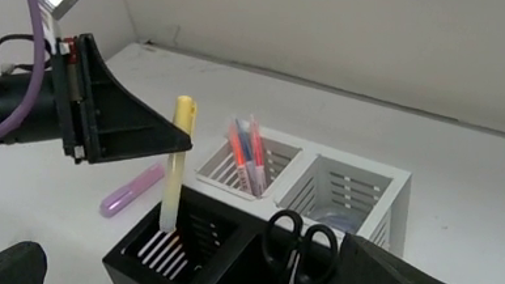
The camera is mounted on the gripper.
Would a 20 cm advance of the TCP along its approach vector fall short of the black-handled scissors seen at (296, 248)? Write 1 for yes and 0 for no.
Answer:
0
Tell me which way, left or right, the TCP should go for the black-handled scissors seen at (296, 248).
Answer:
Right
